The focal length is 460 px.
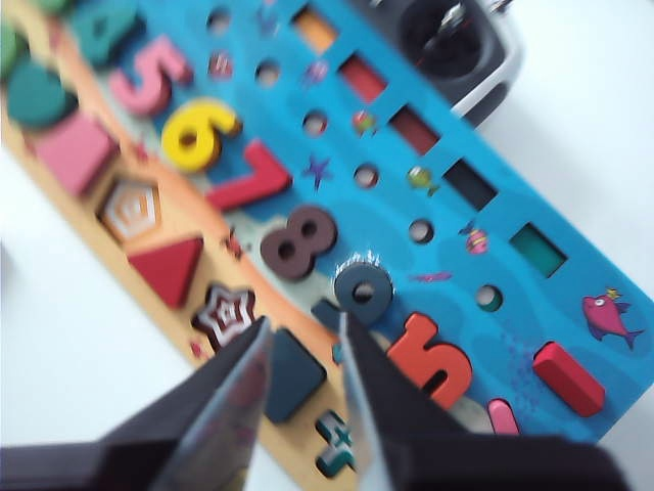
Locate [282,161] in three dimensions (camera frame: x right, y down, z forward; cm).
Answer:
(-2.6, -4.2, 23.5)

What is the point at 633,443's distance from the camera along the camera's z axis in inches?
10.63

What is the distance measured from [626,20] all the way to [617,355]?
0.890 ft

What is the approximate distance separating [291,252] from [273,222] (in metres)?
0.019

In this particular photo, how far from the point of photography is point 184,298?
0.761 ft

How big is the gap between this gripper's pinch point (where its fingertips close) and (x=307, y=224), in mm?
140

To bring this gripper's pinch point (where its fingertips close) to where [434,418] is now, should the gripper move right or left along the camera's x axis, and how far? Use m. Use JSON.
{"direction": "right", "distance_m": 0.024}

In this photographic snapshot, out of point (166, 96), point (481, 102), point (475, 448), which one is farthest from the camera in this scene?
point (481, 102)

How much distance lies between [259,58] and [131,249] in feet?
0.386

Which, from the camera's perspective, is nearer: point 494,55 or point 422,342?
point 422,342

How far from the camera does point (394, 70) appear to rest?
23.9 centimetres

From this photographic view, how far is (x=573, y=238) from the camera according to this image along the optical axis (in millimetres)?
230

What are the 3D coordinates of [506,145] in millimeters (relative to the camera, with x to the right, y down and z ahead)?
(123, -69, 330)

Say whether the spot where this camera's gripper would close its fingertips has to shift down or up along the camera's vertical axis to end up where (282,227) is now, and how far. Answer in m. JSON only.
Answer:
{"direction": "up", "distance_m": 0.045}

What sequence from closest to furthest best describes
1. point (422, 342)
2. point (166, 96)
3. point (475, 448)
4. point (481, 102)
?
point (475, 448) → point (422, 342) → point (166, 96) → point (481, 102)

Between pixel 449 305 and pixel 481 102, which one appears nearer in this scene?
pixel 449 305

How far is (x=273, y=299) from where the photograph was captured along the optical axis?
0.231 metres

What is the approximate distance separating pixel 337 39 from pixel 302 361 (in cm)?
16.3

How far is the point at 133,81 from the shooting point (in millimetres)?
242

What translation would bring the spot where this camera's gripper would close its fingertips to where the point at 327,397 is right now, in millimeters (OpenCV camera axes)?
(6, 38, 132)

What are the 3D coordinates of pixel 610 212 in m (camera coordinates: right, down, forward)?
(0.193, -0.022, 0.324)

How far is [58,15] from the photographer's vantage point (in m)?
0.250

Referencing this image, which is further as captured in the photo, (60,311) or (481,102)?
(481,102)

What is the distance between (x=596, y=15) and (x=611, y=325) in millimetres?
255

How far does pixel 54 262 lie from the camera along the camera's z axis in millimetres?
242

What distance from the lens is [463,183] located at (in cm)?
23.2

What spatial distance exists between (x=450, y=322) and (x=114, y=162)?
18.9 centimetres
